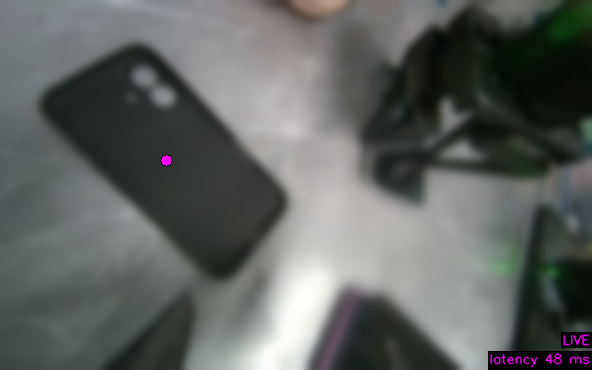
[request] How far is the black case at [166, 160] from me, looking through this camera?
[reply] ~14.0 centimeters.
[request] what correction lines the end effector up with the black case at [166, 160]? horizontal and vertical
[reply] 7.8 centimeters to the left / 4.0 centimeters up.
